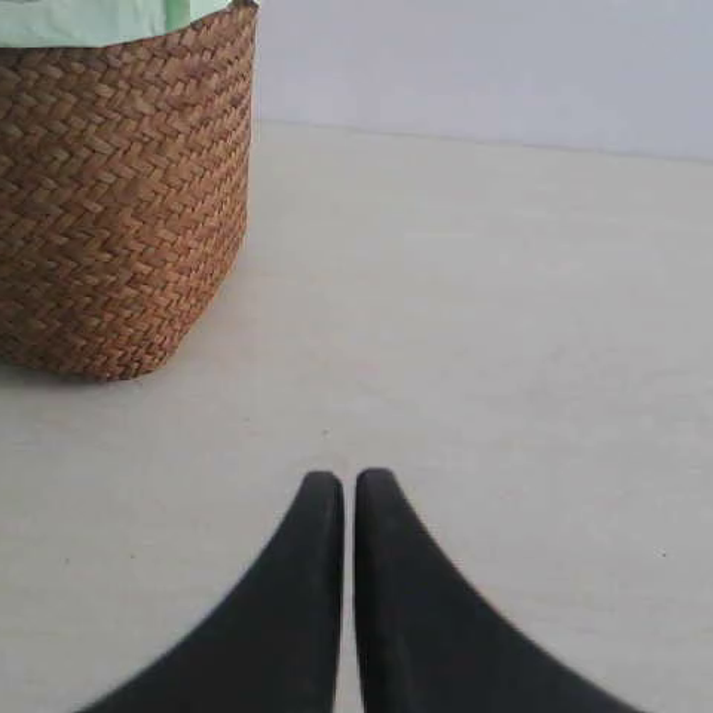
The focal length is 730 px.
the brown woven wastebasket at (60, 193) sideways distance from gripper: left by 11.4 centimetres
the brown woven wastebasket at (60, 193) depth from viewpoint: 29.3 centimetres
